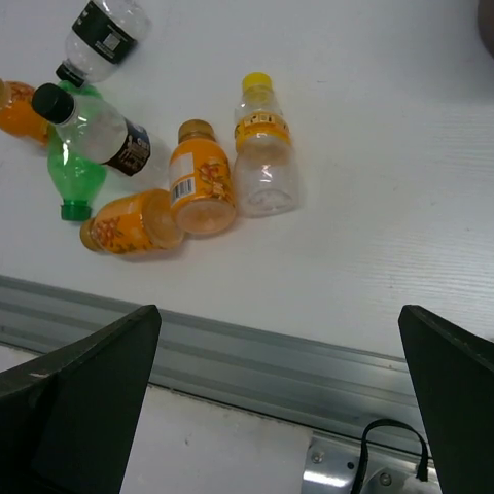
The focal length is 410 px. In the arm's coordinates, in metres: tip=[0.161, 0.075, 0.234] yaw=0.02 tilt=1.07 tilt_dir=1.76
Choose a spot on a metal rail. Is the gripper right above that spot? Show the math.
Metal rail: at (258, 356)
Where the gripper would land: (359, 323)
Gap right in the image ~ -0.101 m
Gap up in the image ~ -0.030 m
Image right, in the arm's axes = (cos(yaw), sin(yaw)) = (cos(0.02), sin(0.02)) = (1.000, 0.020)
Image up, in the arm's axes = (-sin(yaw), cos(yaw)) = (-0.020, 1.000)
Move = gap right * image right + gap up * image up = -0.101 * (1.000, 0.020) + (-0.030) * (-0.020, 1.000) = (-0.100, -0.032) m
New position = tip + move = (0.161, 0.075) + (-0.100, -0.032) = (0.061, 0.043) m
Length of the move = sqrt((-0.100)**2 + (-0.032)**2) = 0.105 m
Lined up (within 0.02 m)? 0.105 >= 0.02, so no
